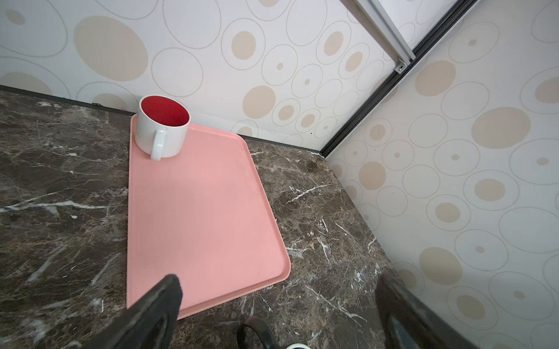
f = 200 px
If the image were cropped to keep only x < width / 2, would the rounded loop handle seen at column 160, row 133 be cut out?
No.

Would panning the wrist camera slightly left bring the mug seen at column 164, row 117 nearer the image centre?
Yes.

Compared with the mug, which side edge of the frame is the dark handle seen at column 257, row 324 closer to, left or right?
Right.

Which fits the blank to make this false, farther from or closer to: 'the mug is ___ the camera than the dark handle seen at column 257, row 324'?
Closer to.

Which sideways error, left or right from the camera's view, does the rounded loop handle seen at column 160, row 133 have when the gripper is the reference?
Left.

